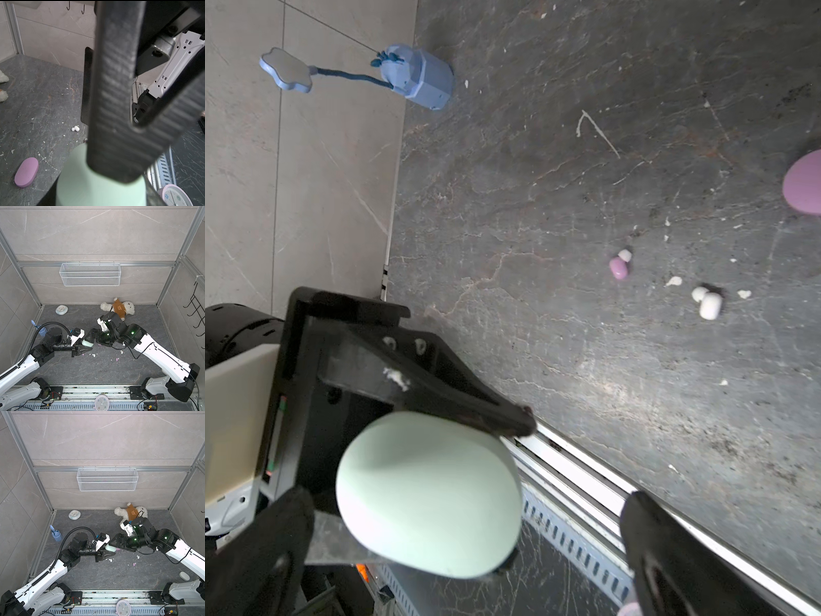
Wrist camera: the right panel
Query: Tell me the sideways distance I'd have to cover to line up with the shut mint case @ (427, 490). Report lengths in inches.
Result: left: 0.4 inches
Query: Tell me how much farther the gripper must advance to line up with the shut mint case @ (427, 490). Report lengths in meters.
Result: roughly 0.009 meters
